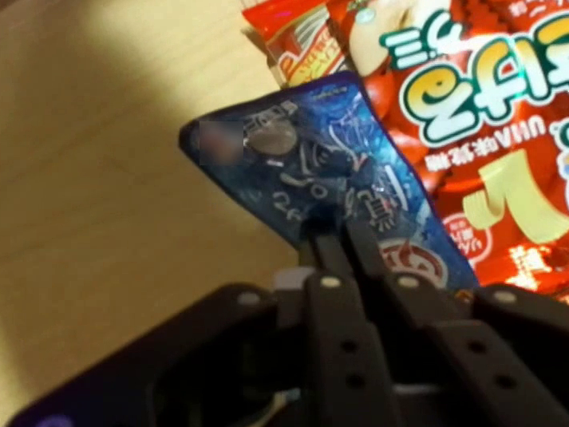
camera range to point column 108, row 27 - 13 inches
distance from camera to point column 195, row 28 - 12 inches
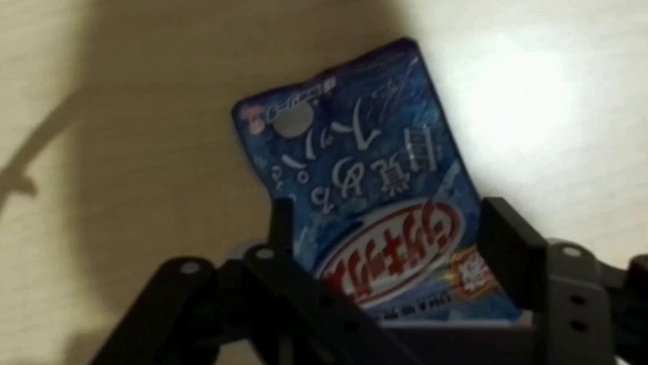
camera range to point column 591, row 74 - 8 inches
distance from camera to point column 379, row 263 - 7 inches
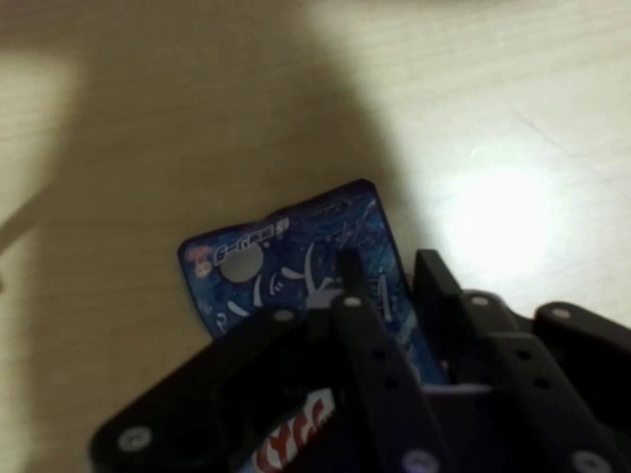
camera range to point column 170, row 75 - 9 inches
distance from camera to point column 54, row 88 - 9 inches
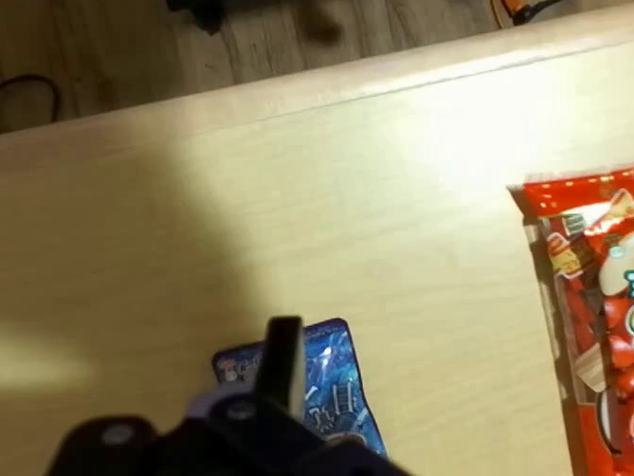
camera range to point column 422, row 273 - 16 inches
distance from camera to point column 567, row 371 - 16 inches
